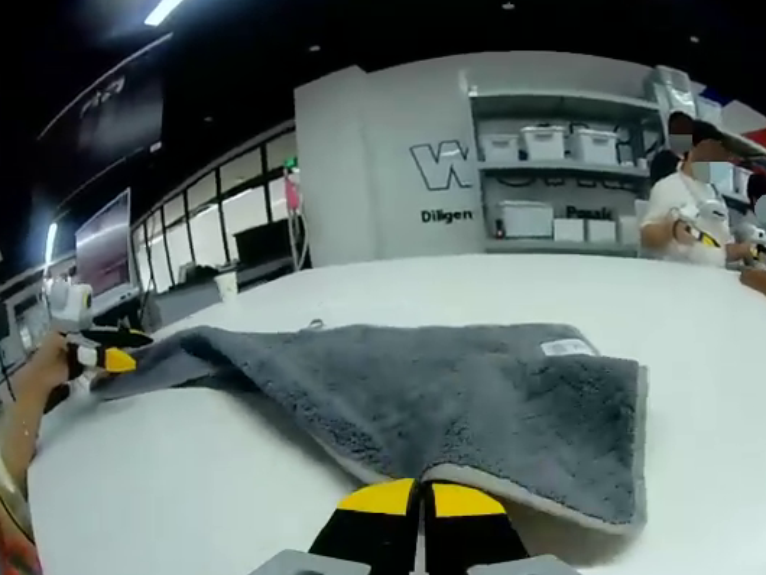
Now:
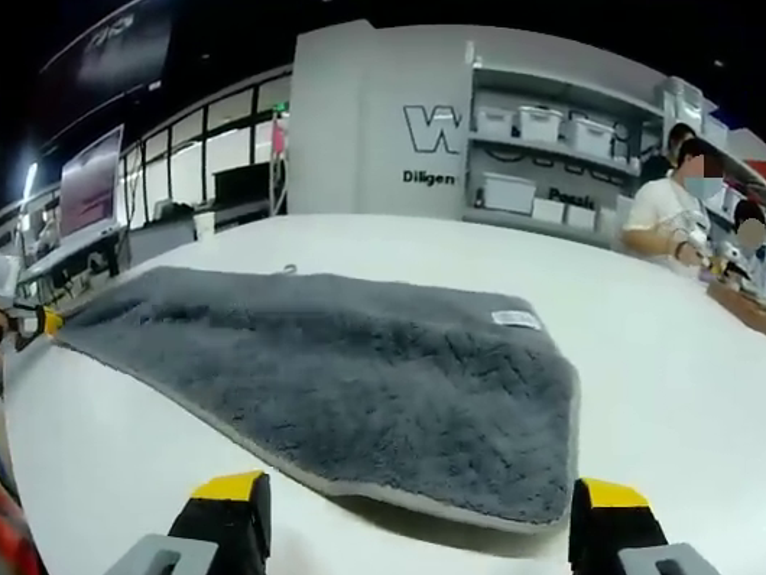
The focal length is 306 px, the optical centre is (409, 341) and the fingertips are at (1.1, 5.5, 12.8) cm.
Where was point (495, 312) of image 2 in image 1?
[544, 344]
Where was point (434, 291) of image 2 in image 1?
[476, 330]
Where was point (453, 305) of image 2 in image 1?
[499, 343]
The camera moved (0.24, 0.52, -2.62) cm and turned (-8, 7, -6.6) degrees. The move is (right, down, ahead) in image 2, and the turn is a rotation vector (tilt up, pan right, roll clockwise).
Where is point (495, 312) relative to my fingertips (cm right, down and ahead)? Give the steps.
Match in image 1: (544, 344)
Lens distortion: small
Corrected for the turn = (544, 344) rotated by (8, -7, 6.6) degrees = (503, 315)
Disparity in x = 503 - 495 = 8 px, too small to triangulate
Estimated depth ≈ 30.6 cm
Right of the camera ≈ 8.8 cm
Down from the camera ≈ -3.0 cm
Offset = (right, down, depth) - fingertips = (8.8, -3.0, 30.6) - (1.1, 5.5, 12.8) = (7.7, -8.5, 17.8) cm
If I closed now, would that point be between the fingertips? no
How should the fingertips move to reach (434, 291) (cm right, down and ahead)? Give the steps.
Match in image 1: (476, 330)
Lens distortion: small
Corrected for the turn = (476, 330) rotated by (8, -7, 6.6) degrees = (442, 293)
Disparity in x = 442 - 434 = 8 px, too small to triangulate
Estimated depth ≈ 34.5 cm
Right of the camera = (x - centre x) × depth / focal length = (434 - 409) × 34.5 / 306 = 2.8 cm
Down from the camera = (y - centre y) × depth / focal length = (291 - 341) × 34.5 / 306 = -5.6 cm
Offset = (right, down, depth) - fingertips = (2.8, -5.6, 34.5) - (1.1, 5.5, 12.8) = (1.7, -11.1, 21.7) cm
If I closed now, would that point be between the fingertips? no
